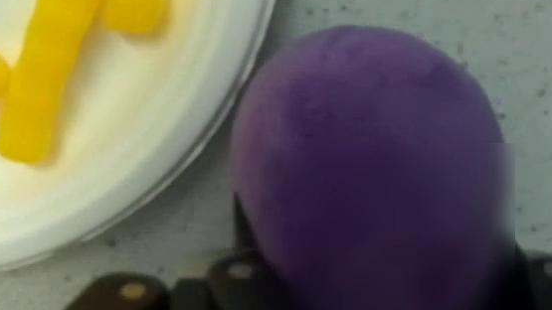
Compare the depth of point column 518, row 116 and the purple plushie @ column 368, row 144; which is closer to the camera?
The purple plushie @ column 368, row 144.

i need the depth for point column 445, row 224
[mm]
Approx. 144 mm.

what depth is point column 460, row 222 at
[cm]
Approx. 14.5 cm.

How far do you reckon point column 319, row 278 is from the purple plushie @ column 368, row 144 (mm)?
Approx. 27 mm.

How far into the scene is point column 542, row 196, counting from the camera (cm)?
Approx. 20.4 cm.

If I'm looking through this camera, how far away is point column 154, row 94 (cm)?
Approx. 16.3 cm.

